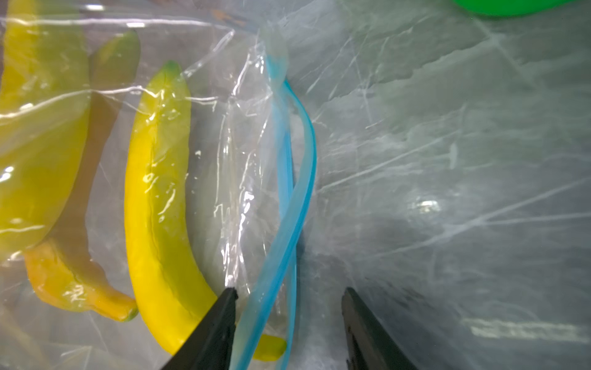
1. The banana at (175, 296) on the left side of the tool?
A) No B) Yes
B
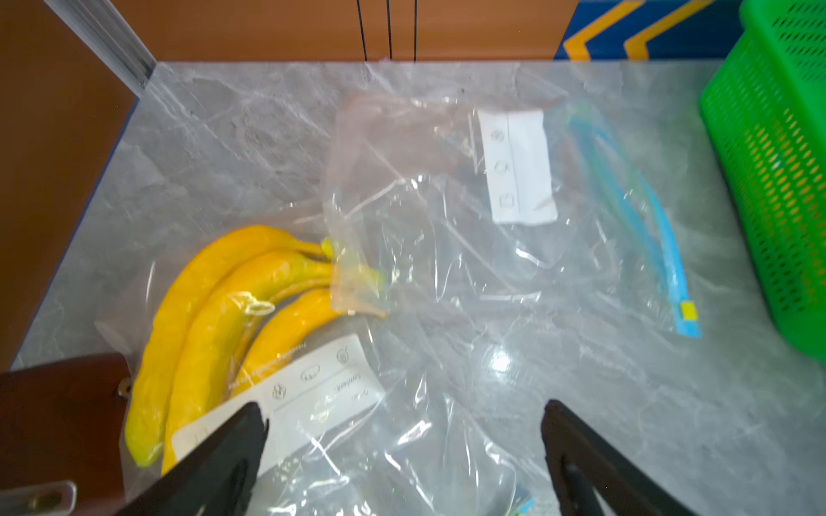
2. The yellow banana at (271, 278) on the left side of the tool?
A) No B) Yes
B
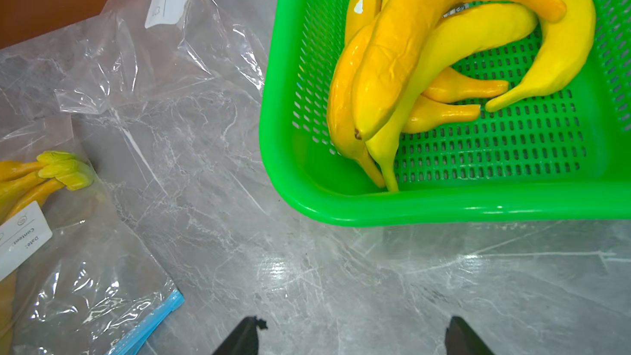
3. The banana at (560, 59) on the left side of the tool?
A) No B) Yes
A
